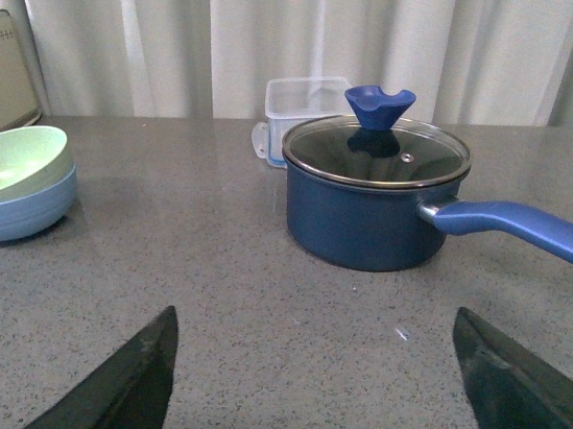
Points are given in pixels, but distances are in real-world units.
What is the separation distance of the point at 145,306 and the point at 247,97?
0.507 meters

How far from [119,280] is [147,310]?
5.2cm

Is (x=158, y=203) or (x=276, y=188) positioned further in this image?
(x=276, y=188)

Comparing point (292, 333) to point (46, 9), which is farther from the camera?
point (46, 9)

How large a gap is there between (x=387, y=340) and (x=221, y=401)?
4.87 inches

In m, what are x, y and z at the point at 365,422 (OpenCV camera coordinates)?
(0.047, 0.122, 0.242)

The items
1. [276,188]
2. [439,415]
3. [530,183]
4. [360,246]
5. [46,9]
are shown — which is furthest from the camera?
[46,9]

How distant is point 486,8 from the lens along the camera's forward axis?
687mm

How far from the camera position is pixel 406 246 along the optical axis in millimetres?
354

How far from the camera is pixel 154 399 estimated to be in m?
0.086

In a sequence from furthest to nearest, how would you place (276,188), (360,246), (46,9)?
(46,9) → (276,188) → (360,246)

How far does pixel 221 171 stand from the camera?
556 millimetres

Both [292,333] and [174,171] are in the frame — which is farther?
[174,171]

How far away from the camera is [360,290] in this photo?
1.134ft

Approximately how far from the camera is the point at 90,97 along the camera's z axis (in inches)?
29.78

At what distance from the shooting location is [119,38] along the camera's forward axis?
2.310 ft

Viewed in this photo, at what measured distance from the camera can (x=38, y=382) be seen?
263 mm

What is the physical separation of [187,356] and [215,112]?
56.2 cm

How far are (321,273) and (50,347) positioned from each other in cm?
21.8

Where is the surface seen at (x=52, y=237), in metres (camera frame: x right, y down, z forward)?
(-0.237, 0.023, 0.412)

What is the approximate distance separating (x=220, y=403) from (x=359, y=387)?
0.288ft

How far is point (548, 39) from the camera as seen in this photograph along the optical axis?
68.3 centimetres

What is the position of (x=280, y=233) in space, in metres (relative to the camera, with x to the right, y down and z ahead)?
(-0.007, 0.019, 0.422)
